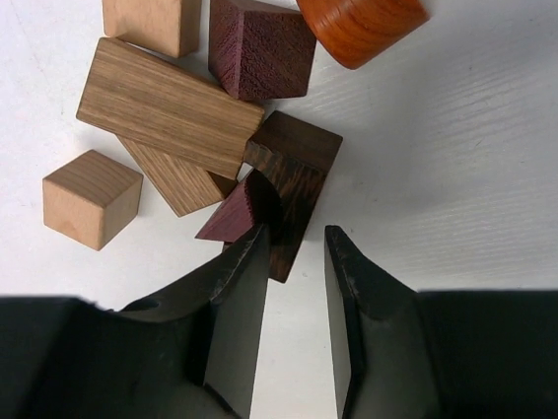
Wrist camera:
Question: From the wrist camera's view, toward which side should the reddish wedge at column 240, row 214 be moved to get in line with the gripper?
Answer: right

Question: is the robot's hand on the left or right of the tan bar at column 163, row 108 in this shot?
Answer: right

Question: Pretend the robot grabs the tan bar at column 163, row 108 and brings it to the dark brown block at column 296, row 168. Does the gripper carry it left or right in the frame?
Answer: right

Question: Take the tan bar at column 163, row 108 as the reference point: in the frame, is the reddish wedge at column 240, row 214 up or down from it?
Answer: down

